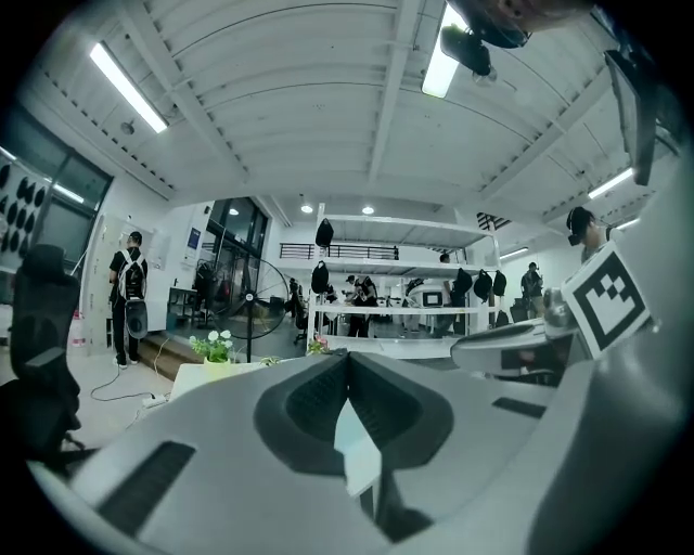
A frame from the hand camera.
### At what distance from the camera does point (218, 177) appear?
1.97 m

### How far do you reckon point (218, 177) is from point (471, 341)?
3.23 m

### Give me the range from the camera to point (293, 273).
7.19 m

